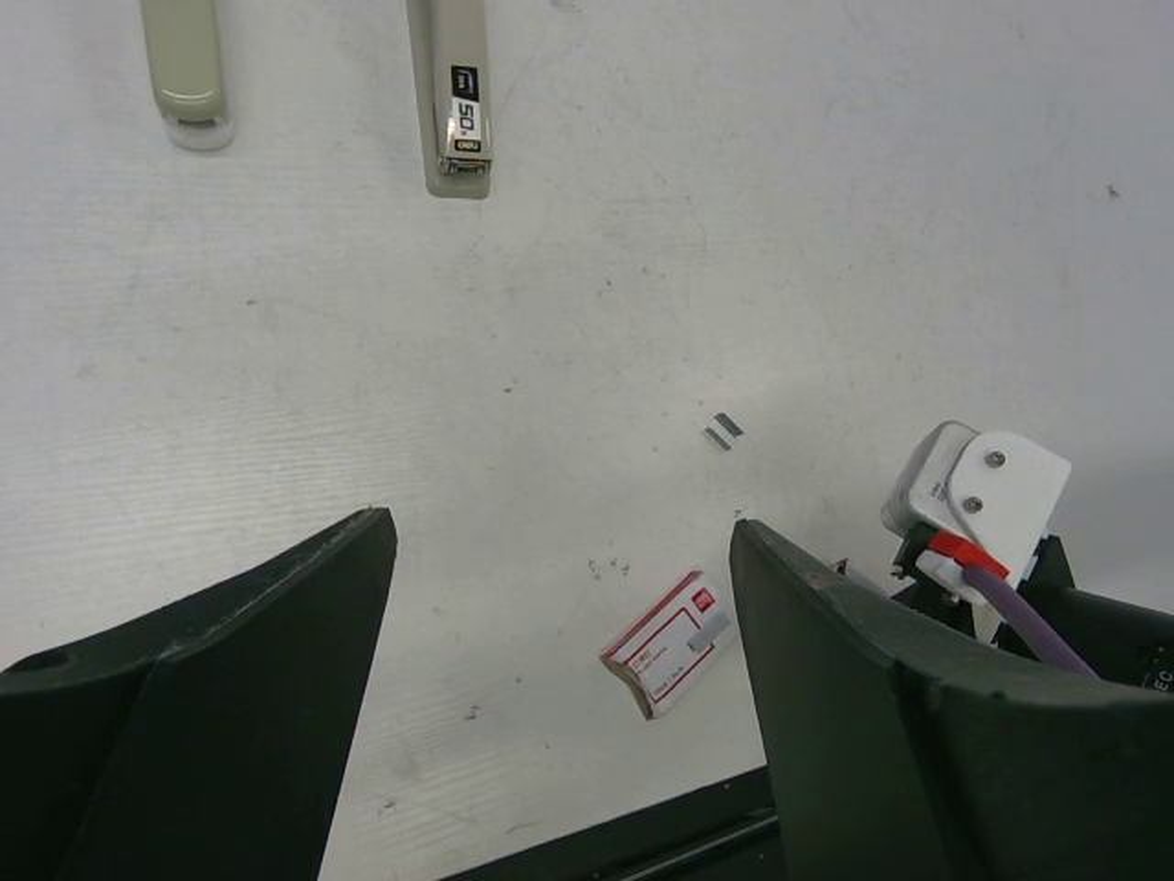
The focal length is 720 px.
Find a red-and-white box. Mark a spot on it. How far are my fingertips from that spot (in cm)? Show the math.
Where the fingertips would meet: at (559, 531), depth ~ 14.9 cm
Red-and-white box: at (679, 637), depth ~ 35.7 cm
Forward = object depth - fingertip depth = 35.7 - 14.9 = 20.8 cm
Right of the fingertips ~ 5.3 cm
Down from the fingertips ~ 7.6 cm
Straight-line distance = sqrt(forward**2 + right**2 + down**2) = sqrt(20.8**2 + 5.3**2 + 7.6**2) = 22.8 cm
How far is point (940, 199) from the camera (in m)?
0.489
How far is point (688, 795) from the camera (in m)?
0.358
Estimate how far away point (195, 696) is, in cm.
7.6
